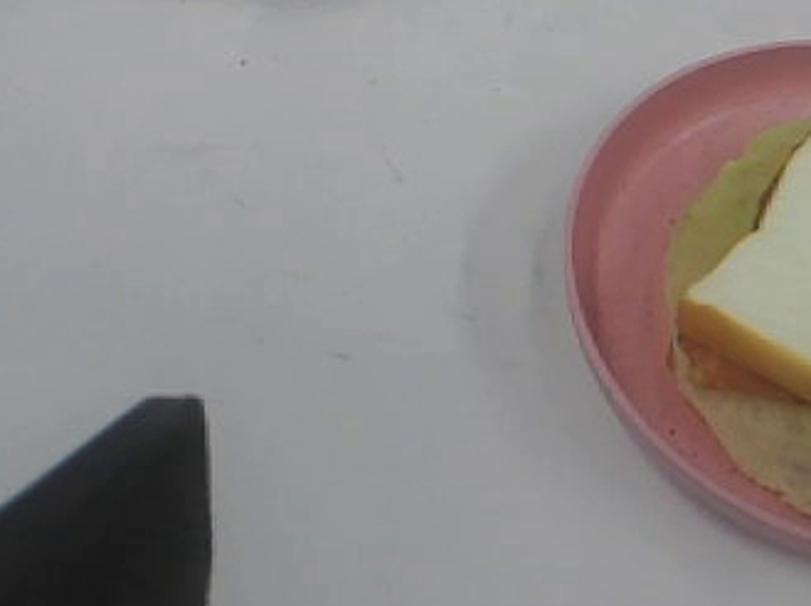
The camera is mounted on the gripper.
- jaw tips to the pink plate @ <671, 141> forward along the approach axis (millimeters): 334
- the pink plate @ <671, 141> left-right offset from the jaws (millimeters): 49 to the right
